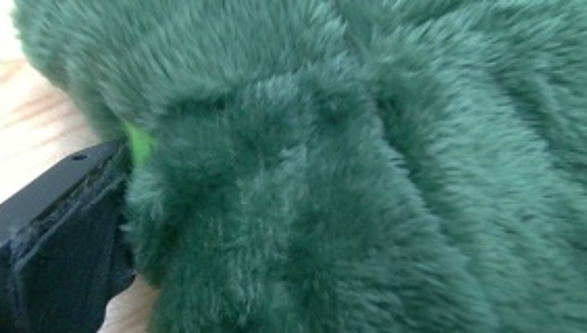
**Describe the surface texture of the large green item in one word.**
Furry

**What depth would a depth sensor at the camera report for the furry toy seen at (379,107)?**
7.1cm.

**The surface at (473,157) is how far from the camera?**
6.8cm.

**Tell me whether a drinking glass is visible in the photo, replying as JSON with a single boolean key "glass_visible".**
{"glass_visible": false}

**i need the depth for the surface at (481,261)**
6.3cm.

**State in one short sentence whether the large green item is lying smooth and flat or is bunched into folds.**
It is bunched into folds.

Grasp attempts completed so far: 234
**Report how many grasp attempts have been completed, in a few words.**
234 grasp attempts

